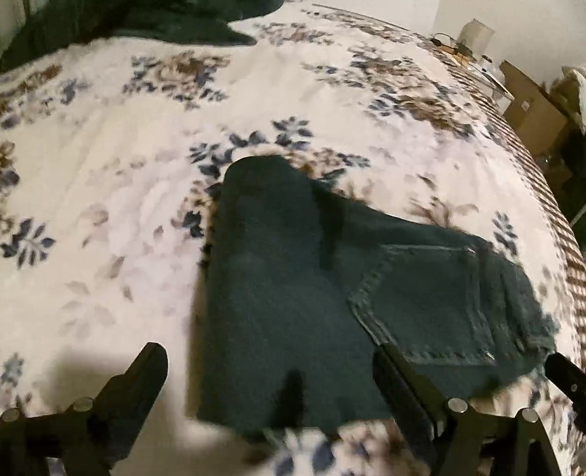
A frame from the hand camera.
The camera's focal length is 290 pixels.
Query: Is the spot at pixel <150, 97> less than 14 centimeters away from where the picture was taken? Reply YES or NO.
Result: NO.
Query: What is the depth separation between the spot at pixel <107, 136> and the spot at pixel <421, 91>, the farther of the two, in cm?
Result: It's 21.6 centimeters farther away.
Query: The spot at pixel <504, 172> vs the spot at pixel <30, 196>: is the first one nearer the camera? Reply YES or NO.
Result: NO.
